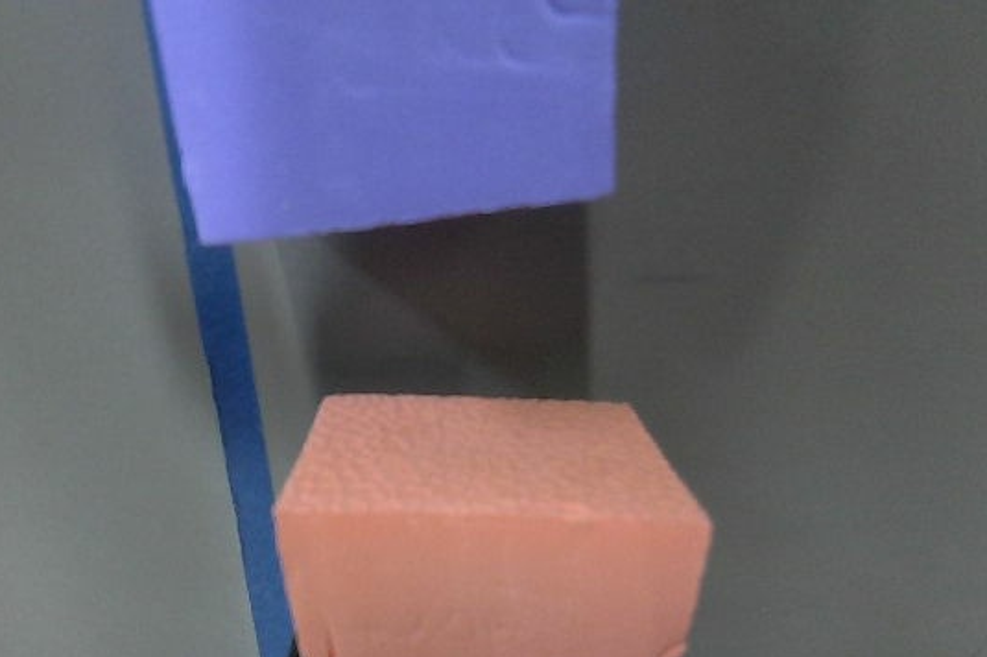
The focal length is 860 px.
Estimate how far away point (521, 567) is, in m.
0.12
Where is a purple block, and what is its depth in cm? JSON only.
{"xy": [331, 115], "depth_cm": 9.7}
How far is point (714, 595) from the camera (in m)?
0.21
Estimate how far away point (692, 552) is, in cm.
11.6
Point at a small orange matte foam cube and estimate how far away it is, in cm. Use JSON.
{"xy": [495, 558], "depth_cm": 11.7}
